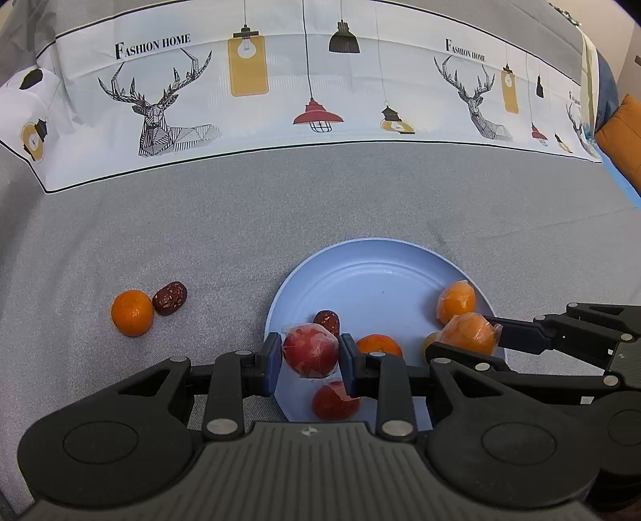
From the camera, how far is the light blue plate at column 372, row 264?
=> 26.9 cm
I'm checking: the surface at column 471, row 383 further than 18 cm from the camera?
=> No
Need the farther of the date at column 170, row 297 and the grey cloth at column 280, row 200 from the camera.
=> The grey cloth
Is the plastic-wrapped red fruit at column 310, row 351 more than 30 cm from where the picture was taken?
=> No
